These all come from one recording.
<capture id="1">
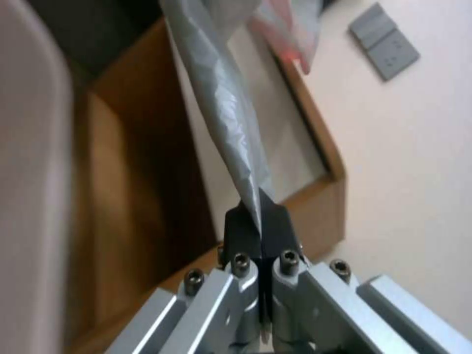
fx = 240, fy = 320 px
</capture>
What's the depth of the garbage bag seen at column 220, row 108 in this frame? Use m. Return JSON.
{"value_m": 0.11}
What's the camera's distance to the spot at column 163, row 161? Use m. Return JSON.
{"value_m": 0.70}
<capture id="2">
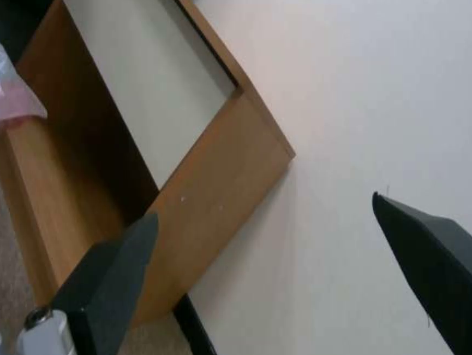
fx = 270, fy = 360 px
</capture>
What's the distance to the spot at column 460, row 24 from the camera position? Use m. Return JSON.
{"value_m": 0.52}
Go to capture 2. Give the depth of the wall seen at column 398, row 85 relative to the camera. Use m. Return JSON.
{"value_m": 0.55}
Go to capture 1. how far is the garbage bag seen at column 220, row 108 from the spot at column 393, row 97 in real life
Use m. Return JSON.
{"value_m": 0.61}
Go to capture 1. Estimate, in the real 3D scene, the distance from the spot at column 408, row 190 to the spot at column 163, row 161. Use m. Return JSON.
{"value_m": 0.62}
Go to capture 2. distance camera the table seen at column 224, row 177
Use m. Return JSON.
{"value_m": 0.44}
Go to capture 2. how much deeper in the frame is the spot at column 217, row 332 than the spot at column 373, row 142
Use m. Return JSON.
{"value_m": 0.09}
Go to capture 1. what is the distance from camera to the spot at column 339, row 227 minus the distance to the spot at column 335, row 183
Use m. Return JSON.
{"value_m": 0.17}
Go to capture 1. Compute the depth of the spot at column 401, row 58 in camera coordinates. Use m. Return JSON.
{"value_m": 0.59}
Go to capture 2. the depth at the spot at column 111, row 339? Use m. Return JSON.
{"value_m": 0.08}
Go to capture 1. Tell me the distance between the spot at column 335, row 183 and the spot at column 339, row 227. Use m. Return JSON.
{"value_m": 0.20}
